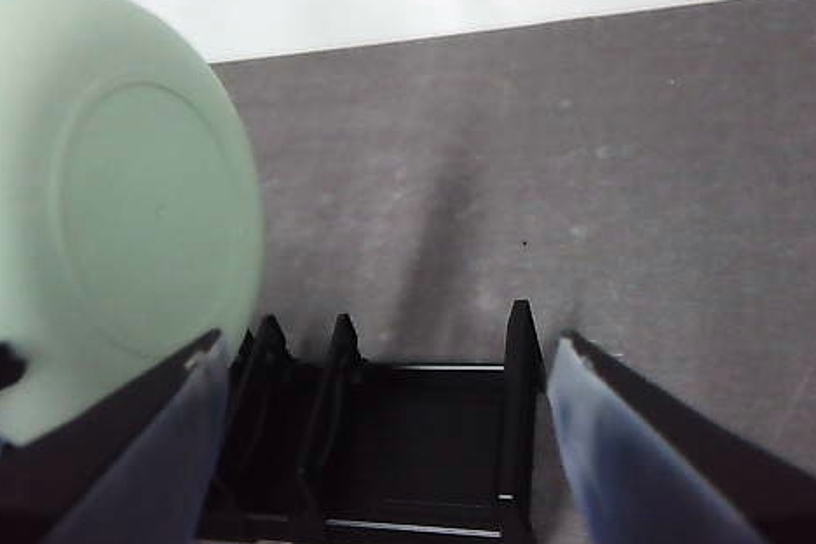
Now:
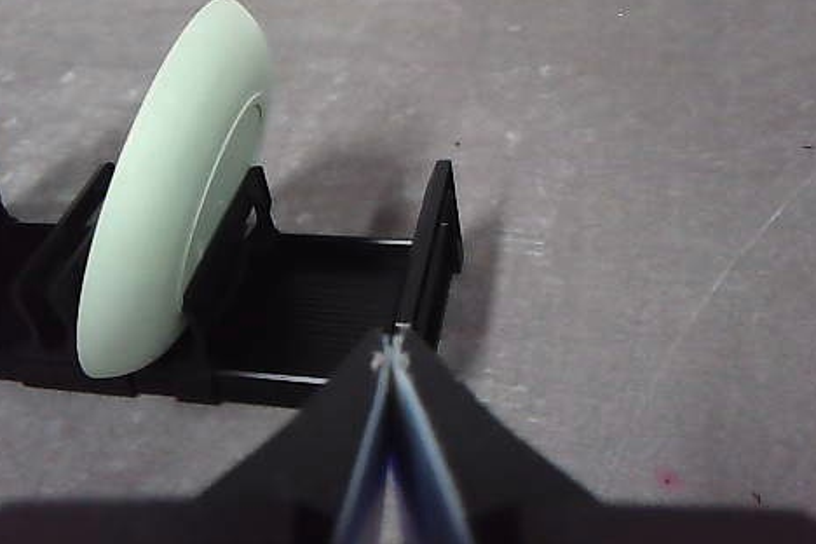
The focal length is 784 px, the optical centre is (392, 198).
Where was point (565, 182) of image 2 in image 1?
[636, 282]
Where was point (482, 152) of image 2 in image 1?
[550, 252]
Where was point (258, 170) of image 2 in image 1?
[344, 317]
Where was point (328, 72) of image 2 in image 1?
[389, 167]
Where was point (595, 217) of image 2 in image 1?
[670, 321]
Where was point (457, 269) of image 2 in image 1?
[541, 389]
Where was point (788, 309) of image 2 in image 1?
out of view
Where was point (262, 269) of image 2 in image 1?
[356, 401]
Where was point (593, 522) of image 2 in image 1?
on the gripper
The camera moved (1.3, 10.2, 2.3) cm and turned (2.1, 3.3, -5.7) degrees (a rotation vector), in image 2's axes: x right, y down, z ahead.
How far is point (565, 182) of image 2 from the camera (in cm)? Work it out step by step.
In image 1: (636, 282)
Lens distortion: small
Without the rotation = (636, 282) rotated by (-2.1, -3.3, 5.7) degrees = (578, 331)
Disparity in y = 331 - 182 = 149 px
Pixels from centre = 331 - 198 = 133 px
Depth = (focal length * move down - pixels from centre * move ahead) / disparity = (784 * 10.2 - 133 * 2.3) / 149 = (7996.8 - 305.9) / 149 = 7690.9 / 149 = 51.6 cm
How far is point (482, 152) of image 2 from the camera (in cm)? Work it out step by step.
In image 1: (550, 252)
Lens distortion: small
Without the rotation = (550, 252) rotated by (-2.1, -3.3, 5.7) degrees = (497, 293)
Disparity in y = 293 - 152 = 141 px
Pixels from centre = 293 - 198 = 95 px
Depth = (focal length * move down - pixels from centre * move ahead) / disparity = (784 * 10.2 - 95 * 2.3) / 141 = (7996.8 - 218.5) / 141 = 7778.3 / 141 = 55.2 cm
